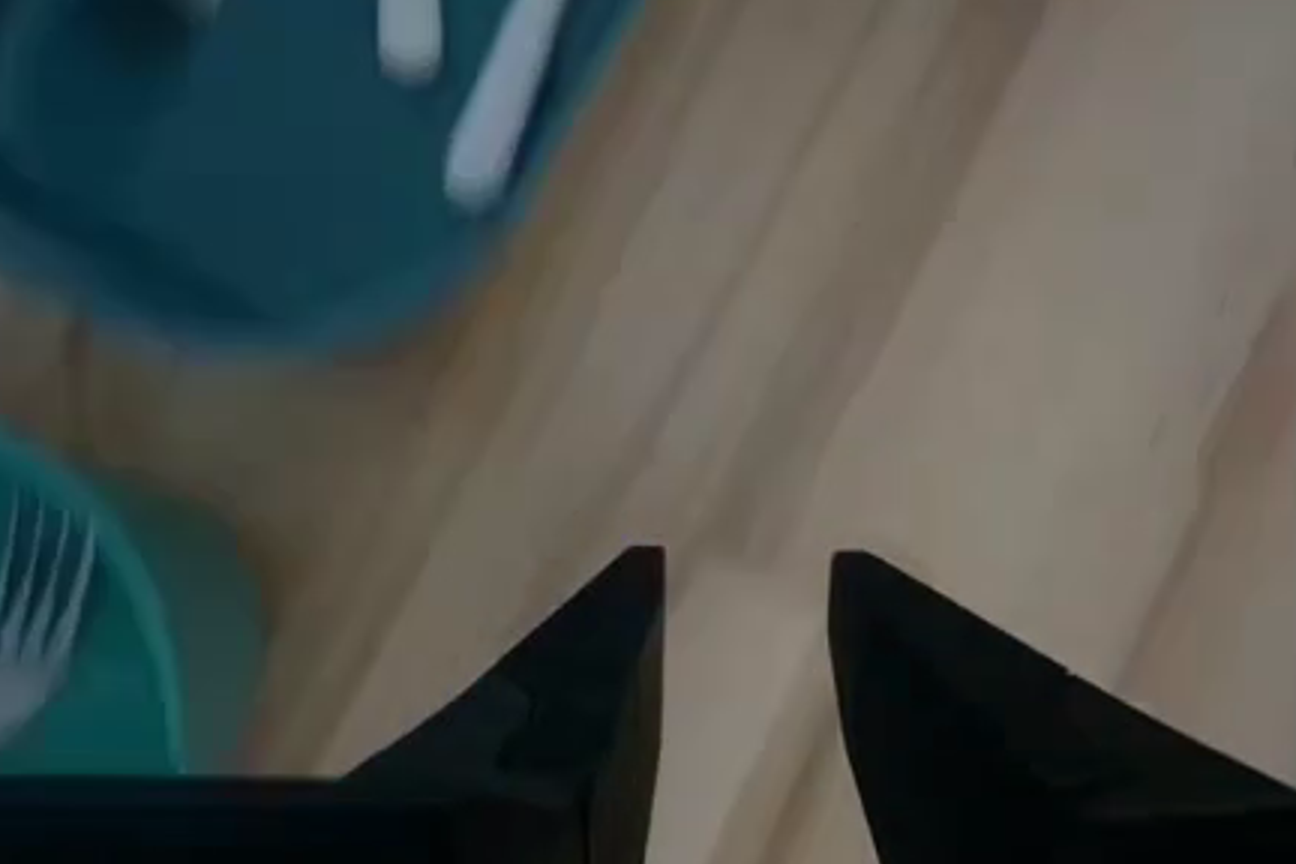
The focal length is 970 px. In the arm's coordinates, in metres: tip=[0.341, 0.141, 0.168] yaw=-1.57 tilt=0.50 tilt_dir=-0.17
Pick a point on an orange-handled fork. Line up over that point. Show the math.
Orange-handled fork: pixel (10, 634)
Spot straight below the gripper: (656, 588)
Gap right in the image: about -0.175 m
Gap up in the image: about -0.013 m
Image right, in the arm's axes = (cos(yaw), sin(yaw)) = (cos(-1.57), sin(-1.57)) = (0.001, -1.000)
Image up, in the arm's axes = (-sin(yaw), cos(yaw)) = (1.000, 0.001)
Move = gap right * image right + gap up * image up = -0.175 * (0.001, -1.000) + (-0.013) * (1.000, 0.001) = (-0.013, 0.175) m
Target = tip + move = (0.341, 0.141) + (-0.013, 0.175) = (0.328, 0.316) m
Distance to move = sqrt((-0.013)^2 + 0.175^2) = 0.175 m
Already lined up (within 0.02 m)? 0.175 >= 0.02, so no
